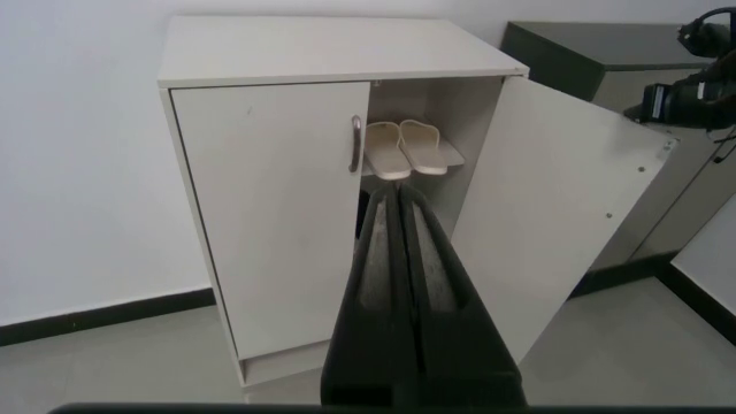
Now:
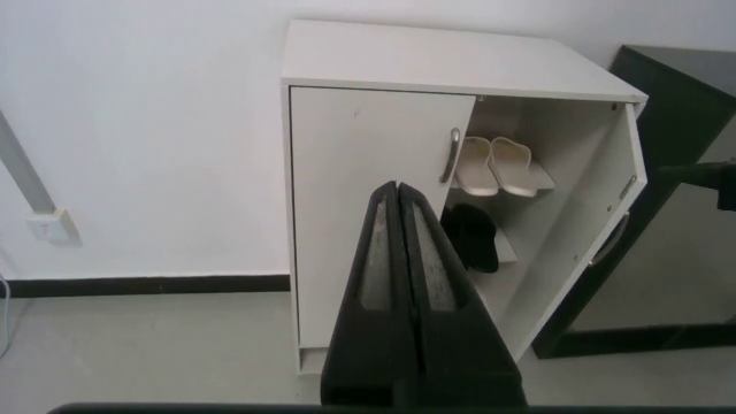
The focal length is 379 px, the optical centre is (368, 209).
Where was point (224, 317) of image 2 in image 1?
[149, 345]
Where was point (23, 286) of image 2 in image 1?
out of view
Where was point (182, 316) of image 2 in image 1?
[99, 352]
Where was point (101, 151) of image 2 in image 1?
out of view
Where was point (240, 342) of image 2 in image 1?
[170, 367]
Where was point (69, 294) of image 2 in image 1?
out of view
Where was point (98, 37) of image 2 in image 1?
out of view
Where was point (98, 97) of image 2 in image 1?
out of view
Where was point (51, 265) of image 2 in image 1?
out of view
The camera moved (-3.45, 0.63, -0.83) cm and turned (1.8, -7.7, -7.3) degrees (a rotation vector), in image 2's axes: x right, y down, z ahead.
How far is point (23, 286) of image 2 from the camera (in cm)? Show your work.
In image 1: out of view, so can't triangulate
Depth by eye ≈ 45.7 cm
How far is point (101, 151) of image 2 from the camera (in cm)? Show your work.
In image 1: out of view, so can't triangulate
Depth by eye ≈ 37.1 cm
